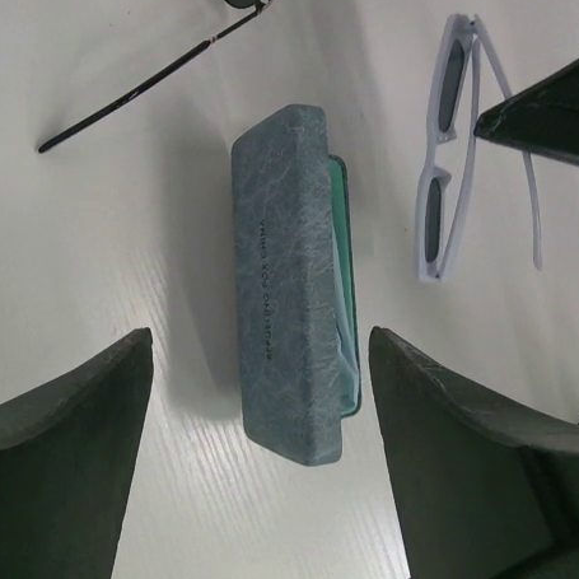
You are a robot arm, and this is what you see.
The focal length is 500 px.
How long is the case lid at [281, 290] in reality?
about 0.156 m
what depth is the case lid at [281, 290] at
about 0.224 m
